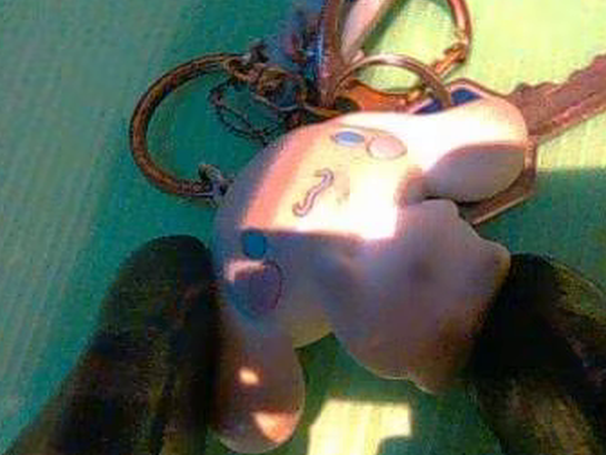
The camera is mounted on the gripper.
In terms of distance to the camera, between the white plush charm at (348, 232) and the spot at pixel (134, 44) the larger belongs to the spot at pixel (134, 44).
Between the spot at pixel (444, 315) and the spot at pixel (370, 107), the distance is 1.3 in.
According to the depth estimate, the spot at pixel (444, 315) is 3.5 in from the camera.
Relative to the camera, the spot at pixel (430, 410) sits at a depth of 3.8 in.
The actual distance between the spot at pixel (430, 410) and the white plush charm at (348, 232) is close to 1.1 in.
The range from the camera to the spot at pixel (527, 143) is 4.0 in.
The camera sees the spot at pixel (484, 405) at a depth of 3.7 in.
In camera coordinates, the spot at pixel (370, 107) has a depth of 4.2 in.
